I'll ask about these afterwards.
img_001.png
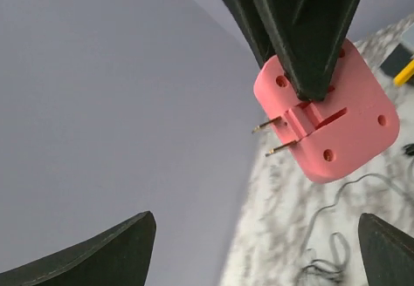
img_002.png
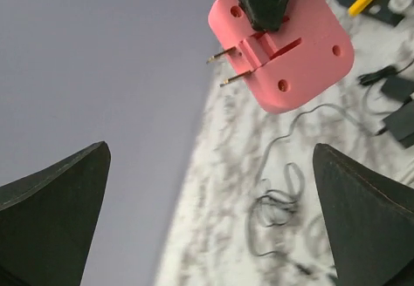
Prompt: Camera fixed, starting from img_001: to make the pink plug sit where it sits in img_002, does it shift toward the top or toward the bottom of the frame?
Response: toward the top

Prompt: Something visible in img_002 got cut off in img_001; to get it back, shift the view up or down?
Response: down

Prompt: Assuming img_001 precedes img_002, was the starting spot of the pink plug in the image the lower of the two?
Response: yes

